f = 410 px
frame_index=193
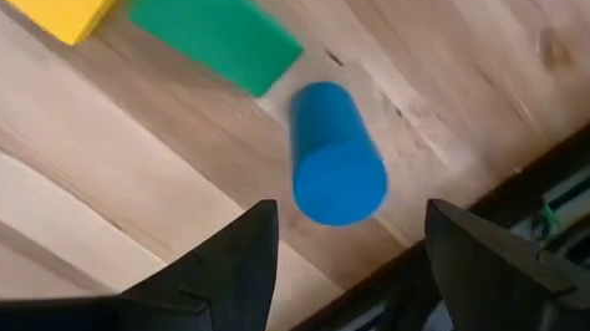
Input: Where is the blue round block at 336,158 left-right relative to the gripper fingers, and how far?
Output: 5 millimeters left
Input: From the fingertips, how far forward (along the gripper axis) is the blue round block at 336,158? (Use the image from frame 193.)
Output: 21 millimeters
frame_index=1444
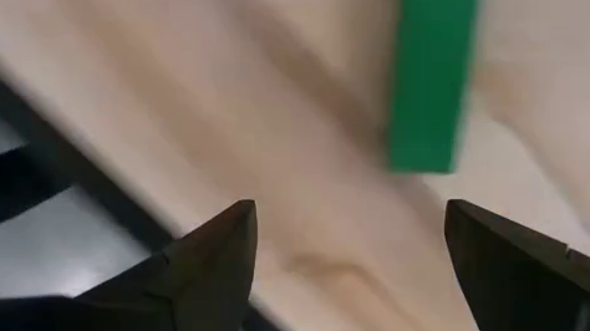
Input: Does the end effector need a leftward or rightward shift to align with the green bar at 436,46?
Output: Right
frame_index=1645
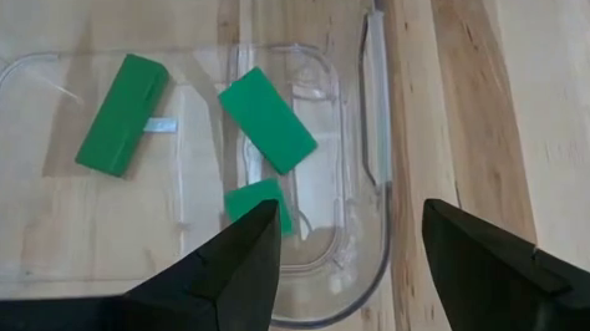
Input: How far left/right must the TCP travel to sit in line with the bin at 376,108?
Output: 28 millimeters right
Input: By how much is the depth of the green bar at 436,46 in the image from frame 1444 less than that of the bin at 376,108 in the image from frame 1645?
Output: 132 millimeters
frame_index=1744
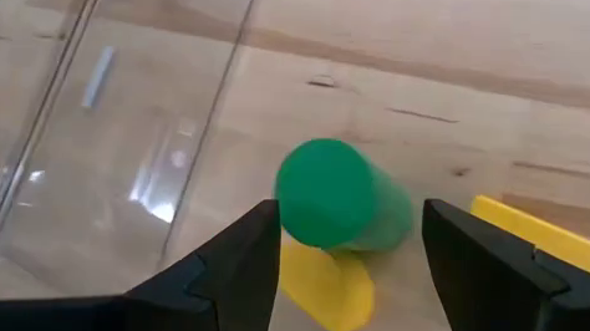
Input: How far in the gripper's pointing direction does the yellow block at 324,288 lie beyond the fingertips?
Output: 30 millimeters
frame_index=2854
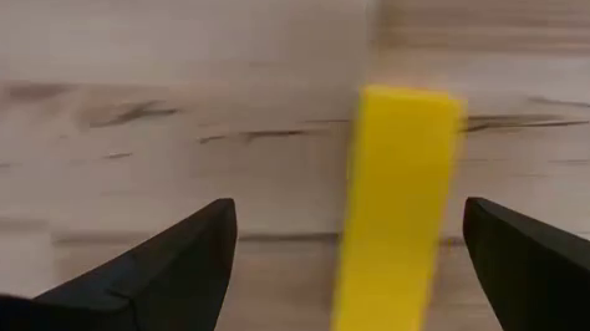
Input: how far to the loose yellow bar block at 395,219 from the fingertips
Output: 14 millimeters
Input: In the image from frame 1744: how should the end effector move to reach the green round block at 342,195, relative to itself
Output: 4 millimeters left, 5 millimeters up, 1 millimeter forward
